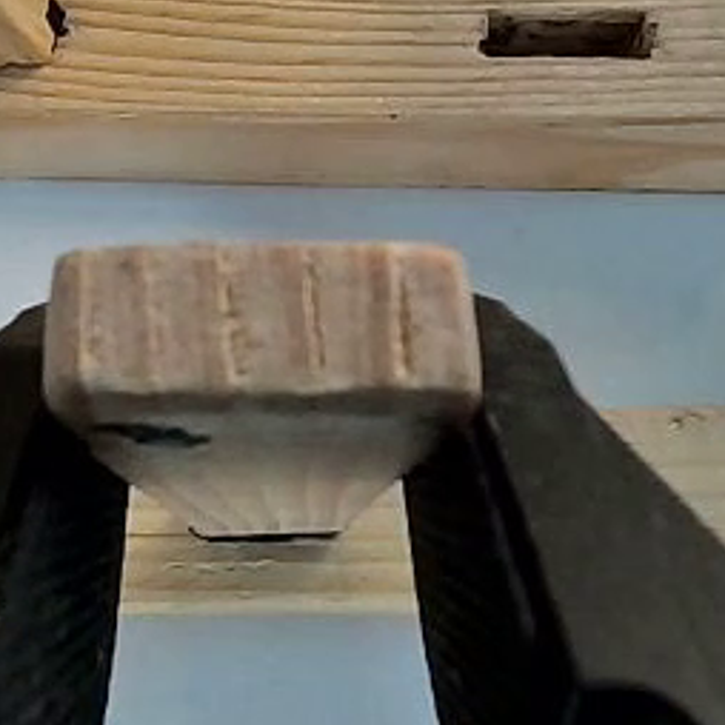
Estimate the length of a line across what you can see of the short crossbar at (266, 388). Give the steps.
True size ~ 3.3 cm
Edge pixels: (47, 394), (480, 383)
Size in the image = sqrt((480 - 47)**2 + (394 - 383)**2) = 433 px
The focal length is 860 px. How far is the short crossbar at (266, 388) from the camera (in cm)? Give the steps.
Depth = focal length * true size / size in the image = 860 * 3.3 / 433 = 6.6 cm
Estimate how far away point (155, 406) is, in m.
0.07
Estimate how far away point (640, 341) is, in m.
0.17
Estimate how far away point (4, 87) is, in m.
0.19
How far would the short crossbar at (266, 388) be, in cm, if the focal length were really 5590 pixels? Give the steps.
Depth = focal length * true size / size in the image = 5590 * 3.3 / 433 = 42.6 cm
